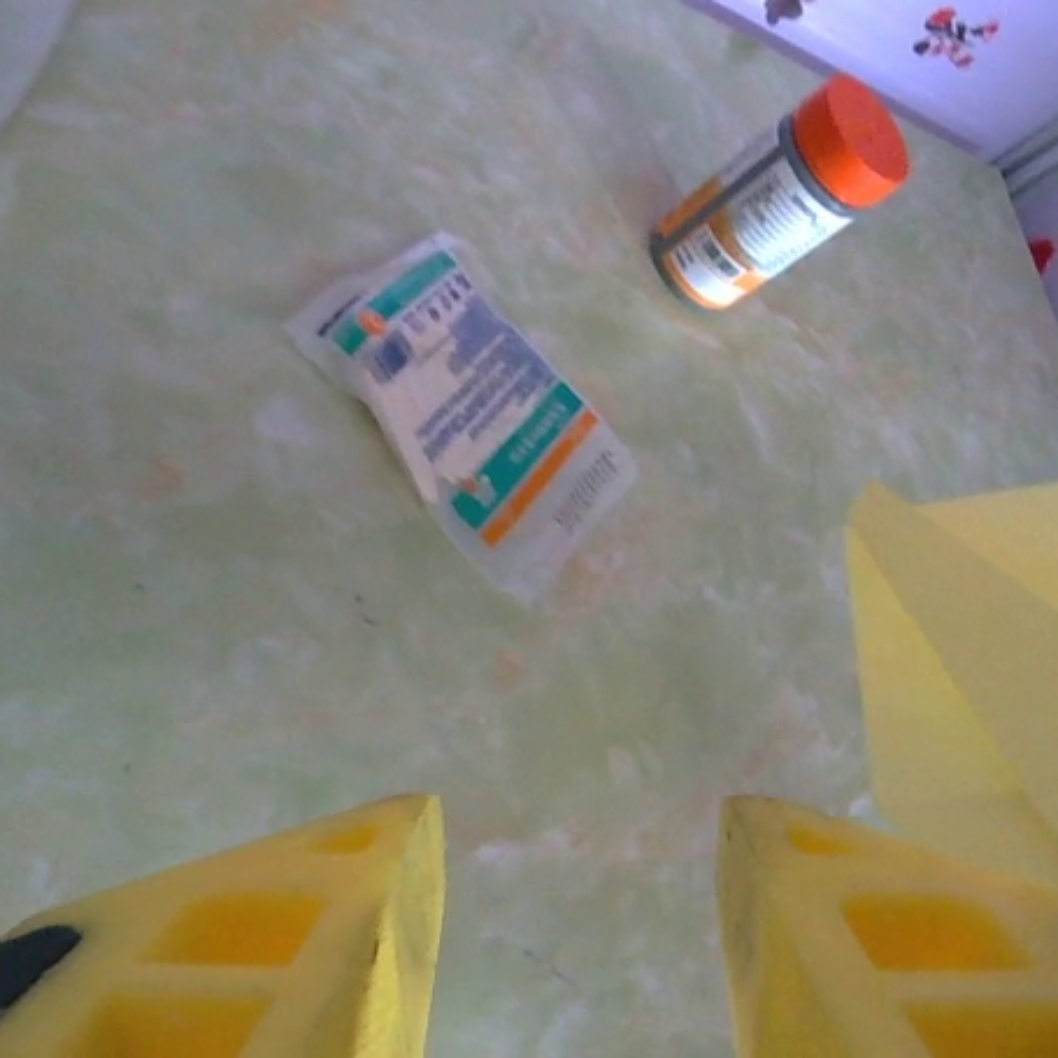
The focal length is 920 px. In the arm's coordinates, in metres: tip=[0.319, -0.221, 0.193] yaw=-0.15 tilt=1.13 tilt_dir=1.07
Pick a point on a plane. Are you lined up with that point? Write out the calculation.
Plane: at (1047, 675)
Where the gripper would land if lowered vertically: (155, 899)
Gap right in the picture ≈ 0.201 m
Gap up in the picture ≈ 0.064 m
Picture right, in the arm's axes = (cos(yaw), sin(yaw)) = (cos(-0.15), sin(-0.15)) = (0.989, -0.149)
Picture up, in the arm's axes = (-sin(yaw), cos(yaw)) = (0.149, 0.989)
Move = gap right · picture right + gap up · picture up = 0.201 · (0.989, -0.149) + 0.064 · (0.149, 0.989) = (0.208, 0.033) m
Goal = tip + move = (0.319, -0.221) + (0.208, 0.033) = (0.527, -0.188) m
Distance to move = √(0.208² + 0.033²) = 0.211 m
Lined up (within 0.02 m)? 0.211 ≥ 0.02, so no
